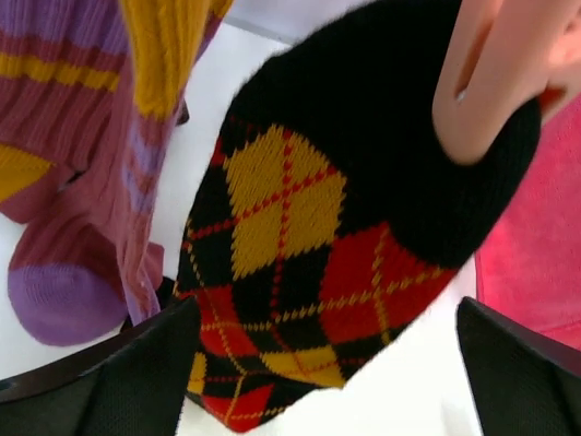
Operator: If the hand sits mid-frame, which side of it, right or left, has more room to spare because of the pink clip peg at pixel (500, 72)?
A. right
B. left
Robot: B
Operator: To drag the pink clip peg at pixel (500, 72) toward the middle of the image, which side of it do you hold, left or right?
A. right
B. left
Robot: B
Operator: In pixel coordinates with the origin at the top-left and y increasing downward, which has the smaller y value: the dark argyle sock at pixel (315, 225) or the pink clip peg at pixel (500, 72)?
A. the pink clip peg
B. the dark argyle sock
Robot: A
